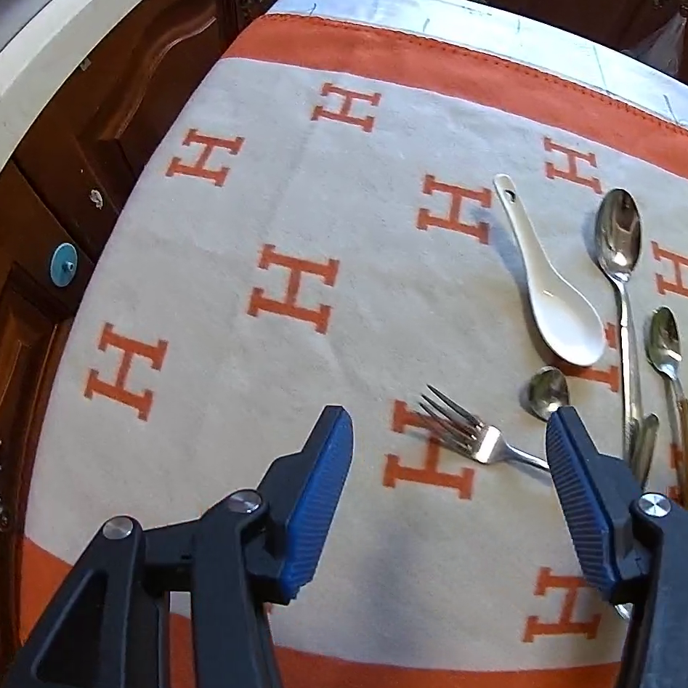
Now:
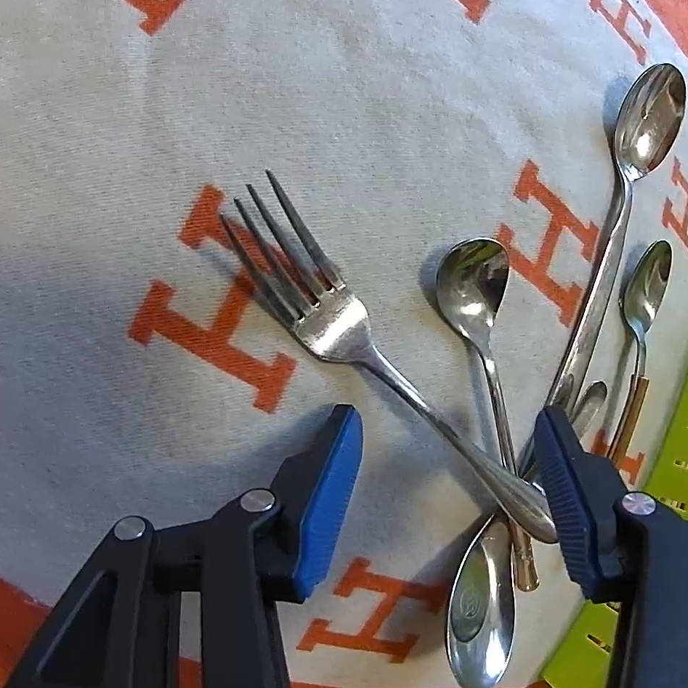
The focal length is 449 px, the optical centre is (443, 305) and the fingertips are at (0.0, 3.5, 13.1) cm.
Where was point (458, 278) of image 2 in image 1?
[539, 395]
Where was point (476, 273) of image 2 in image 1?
[547, 389]
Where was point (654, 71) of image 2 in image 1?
[606, 200]
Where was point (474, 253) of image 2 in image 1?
[542, 380]
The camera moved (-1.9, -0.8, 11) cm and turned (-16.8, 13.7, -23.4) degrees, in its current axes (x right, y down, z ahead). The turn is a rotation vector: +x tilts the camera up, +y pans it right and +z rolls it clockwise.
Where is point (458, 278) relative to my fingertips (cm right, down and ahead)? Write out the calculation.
Same point in image 1: (539, 395)
Lens distortion: small
With the camera's turn undone = (539, 395) rotated by (16.8, -13.7, 23.4) degrees = (416, 273)
Disparity in x = 416 - 458 = -42 px
Pixels from centre = 416 - 443 = -27 px
Depth = (focal length * move right - pixels from centre * move ahead) / disparity = (449 * (-1.9) - (-27) * 11) / (-42) = (-853.1 - (-297)) / (-42) = -556.1 / (-42) = 13.2 cm
Right of the camera = (x - centre x) * depth / focal length = (458 - 443) * 13.2 / 449 = 0.4 cm
Down from the camera = (y - centre y) * depth / focal length = (278 - 305) * 13.2 / 449 = -0.8 cm
From the fingertips = (right, down, depth) - fingertips = (0.4, -0.8, 13.2) - (0.0, 3.5, 13.1) = (0.4, -4.3, 0.1) cm
Between the fingers? no
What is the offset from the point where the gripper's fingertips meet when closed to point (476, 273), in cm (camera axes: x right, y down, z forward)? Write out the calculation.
Same point in image 1: (547, 389)
Lens distortion: small
With the camera's turn undone = (547, 389) rotated by (16.8, -13.7, 23.4) degrees = (425, 270)
Disparity in x = 425 - 476 = -51 px
Pixels from centre = 425 - 443 = -18 px
Depth = (focal length * move right - pixels from centre * move ahead) / disparity = (449 * (-1.9) - (-18) * 11) / (-51) = (-853.1 - (-198)) / (-51) = -655.1 / (-51) = 12.8 cm
Right of the camera = (x - centre x) * depth / focal length = (476 - 443) * 12.8 / 449 = 0.9 cm
Down from the camera = (y - centre y) * depth / focal length = (273 - 305) * 12.8 / 449 = -0.9 cm
From the fingertips = (right, down, depth) - fingertips = (0.9, -0.9, 12.8) - (0.0, 3.5, 13.1) = (0.9, -4.4, -0.3) cm
Between the fingers? no
